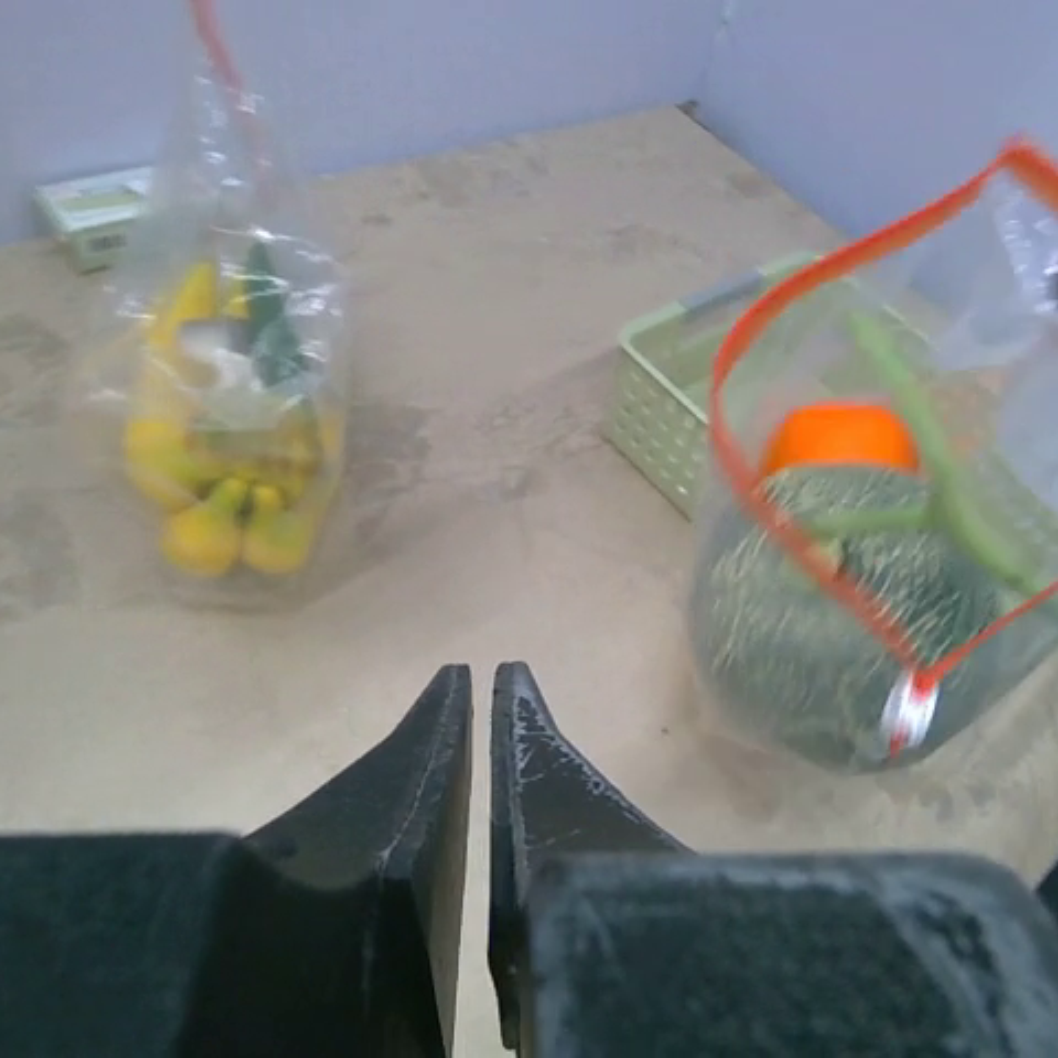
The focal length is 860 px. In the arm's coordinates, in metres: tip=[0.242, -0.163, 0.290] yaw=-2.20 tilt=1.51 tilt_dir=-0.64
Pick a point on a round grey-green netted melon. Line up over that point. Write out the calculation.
Round grey-green netted melon: at (801, 677)
Going straight down, the gripper lands at: (390, 999)
Offset right in the image ≈ 0.132 m
Offset up in the image ≈ 0.082 m
Image right, in the arm's axes = (cos(yaw), sin(yaw)) = (cos(-2.20), sin(-2.20)) = (-0.589, -0.808)
Image up, in the arm's axes = (-sin(yaw), cos(yaw)) = (0.808, -0.589)
Move = offset right × image right + offset up × image up = 0.132 × (-0.589, -0.808) + 0.082 × (0.808, -0.589) = (-0.011, -0.155) m
New position = tip + move = (0.242, -0.163) + (-0.011, -0.155) = (0.231, -0.318) m
Length of the move = √((-0.011)² + (-0.155)²) = 0.155 m
Lined up before moving (within 0.02 m)? 0.155 ≥ 0.02, so no
